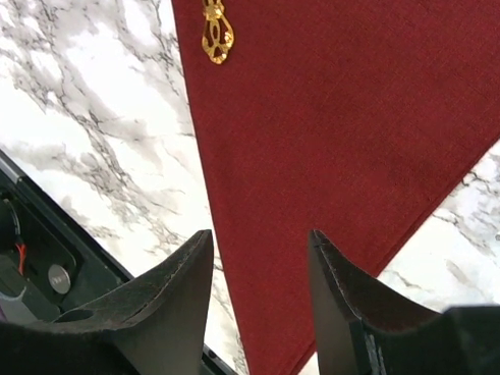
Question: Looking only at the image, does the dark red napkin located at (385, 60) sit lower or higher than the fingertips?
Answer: In the image, the dark red napkin located at (385, 60) appears higher than the fingertips.

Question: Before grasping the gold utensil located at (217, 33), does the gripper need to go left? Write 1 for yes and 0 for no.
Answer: 1

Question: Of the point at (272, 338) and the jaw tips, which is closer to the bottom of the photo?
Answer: The point at (272, 338) is nearer the bottom of the photo than the jaw tips.

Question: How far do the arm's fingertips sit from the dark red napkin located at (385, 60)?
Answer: 14.2 cm away.

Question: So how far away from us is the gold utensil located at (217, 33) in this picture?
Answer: The gold utensil located at (217, 33) sits about 27.0 cm away.

